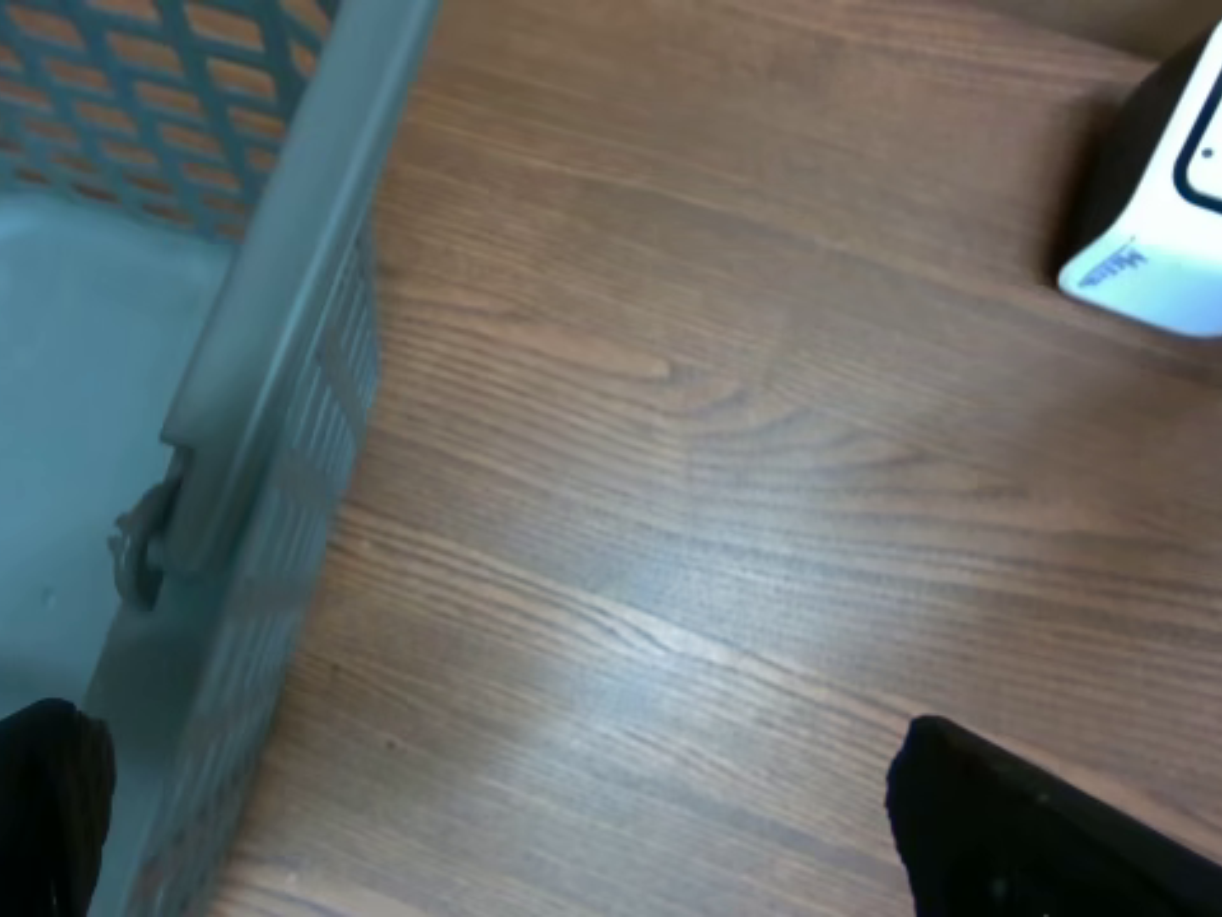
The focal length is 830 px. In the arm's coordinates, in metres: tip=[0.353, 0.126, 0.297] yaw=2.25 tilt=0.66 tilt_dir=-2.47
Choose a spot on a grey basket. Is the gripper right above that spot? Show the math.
Grey basket: pixel (21, 194)
Where the gripper would land: (482, 660)
Offset right in the image ~ -0.226 m
Offset up in the image ~ 0.217 m
Image right, in the arm's axes = (cos(yaw), sin(yaw)) = (cos(2.25), sin(2.25)) = (-0.628, 0.778)
Image up, in the arm's axes = (-sin(yaw), cos(yaw)) = (-0.778, -0.628)
Move = offset right * image right + offset up * image up = -0.226 * (-0.628, 0.778) + 0.217 * (-0.778, -0.628) = (-0.027, -0.312) m
Target = tip + move = (0.353, 0.126) + (-0.027, -0.312) = (0.326, -0.186) m
Length of the move = sqrt((-0.027)**2 + (-0.312)**2) = 0.313 m
Lined up (within 0.02 m)? 0.313 >= 0.02, so no
